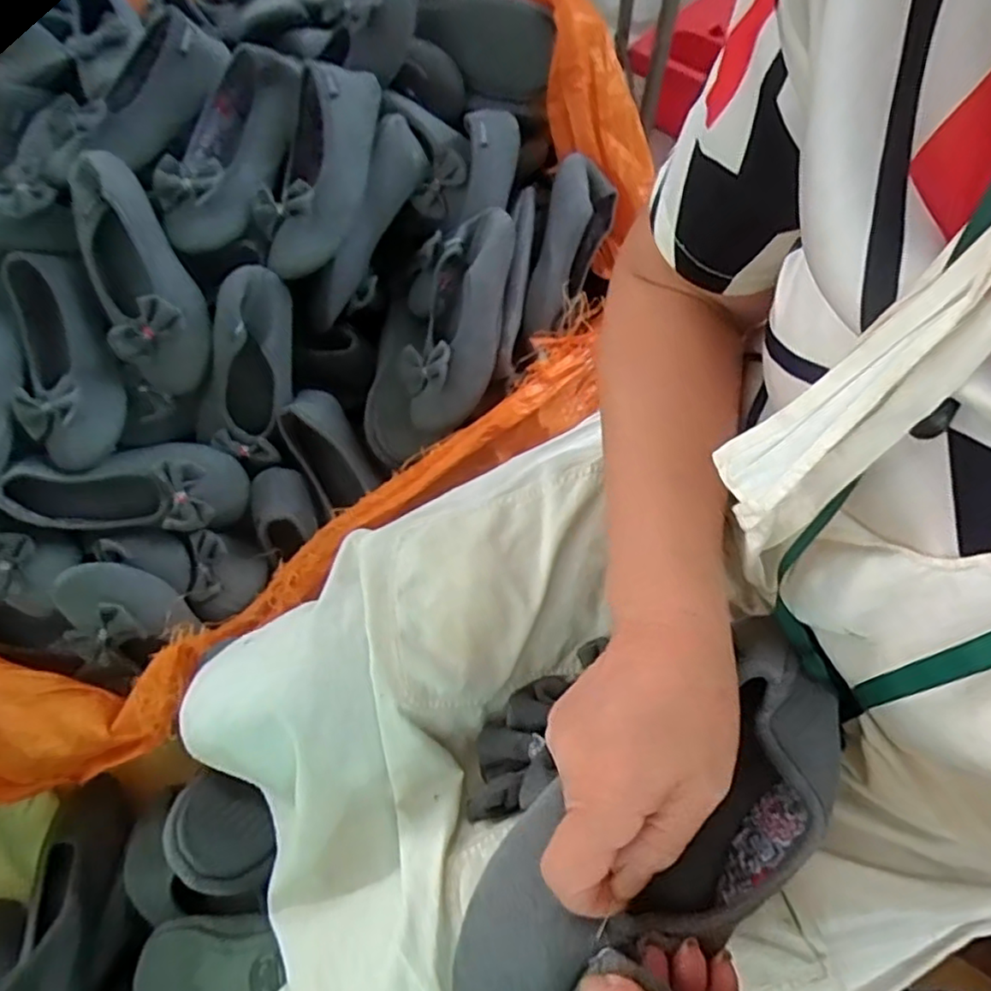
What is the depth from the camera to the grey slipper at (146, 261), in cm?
65.0
